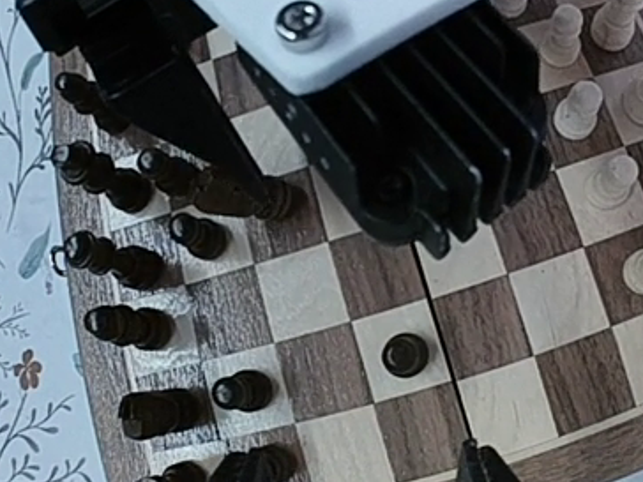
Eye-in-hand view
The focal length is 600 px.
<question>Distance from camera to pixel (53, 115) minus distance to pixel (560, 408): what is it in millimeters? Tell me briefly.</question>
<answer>Roughly 71 millimeters.</answer>
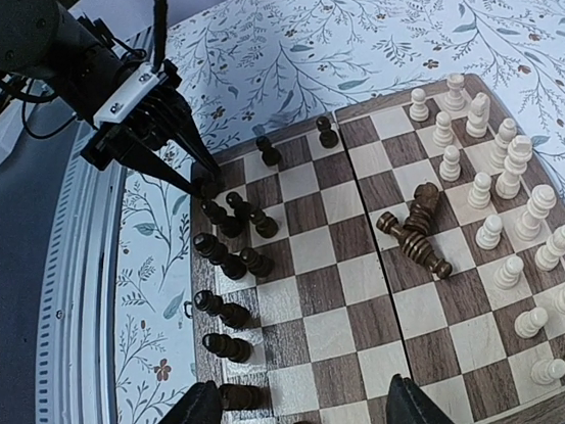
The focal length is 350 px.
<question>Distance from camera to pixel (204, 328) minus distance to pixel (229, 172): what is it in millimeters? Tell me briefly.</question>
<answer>Roughly -66 millimeters.</answer>
